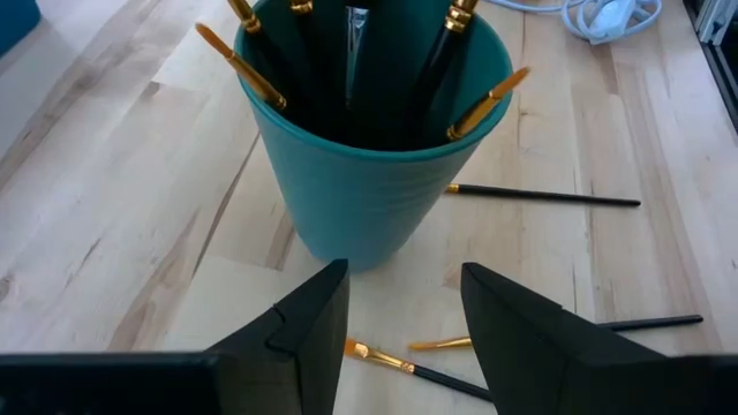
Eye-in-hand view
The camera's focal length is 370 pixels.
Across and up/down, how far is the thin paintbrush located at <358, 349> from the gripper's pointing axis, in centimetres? Left 1.7 centimetres, then down 7.2 centimetres
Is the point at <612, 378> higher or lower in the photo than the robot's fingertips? Lower
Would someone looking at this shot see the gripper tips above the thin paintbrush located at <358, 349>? Yes
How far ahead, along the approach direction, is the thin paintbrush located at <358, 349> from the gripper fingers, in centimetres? Approx. 5.4 centimetres
